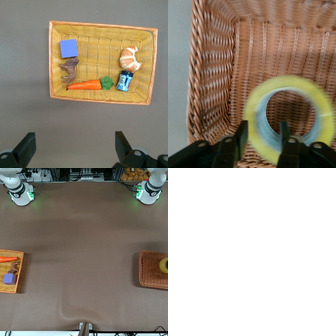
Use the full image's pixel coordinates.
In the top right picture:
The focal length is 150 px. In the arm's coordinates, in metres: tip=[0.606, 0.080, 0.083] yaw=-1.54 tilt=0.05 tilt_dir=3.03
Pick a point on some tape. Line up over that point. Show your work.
Tape: pixel (323, 113)
Spot straight below the gripper: (264, 129)
Error right in the image ≈ 0.070 m
Error up in the image ≈ 0.019 m
Image right, in the arm's axes = (cos(yaw), sin(yaw)) = (cos(-1.54), sin(-1.54)) = (0.031, -1.000)
Image up, in the arm's axes = (-sin(yaw), cos(yaw)) = (1.000, 0.031)
Move = error right × image right + error up × image up = 0.070 × (0.031, -1.000) + 0.019 × (1.000, 0.031) = (0.021, -0.069) m
Target = tip + move = (0.606, 0.080) + (0.021, -0.069) = (0.627, 0.011) m
Length of the move = √(0.021² + (-0.069)²) = 0.072 m
Lined up to begin with (within 0.02 m)? 0.072 ≥ 0.02, so no
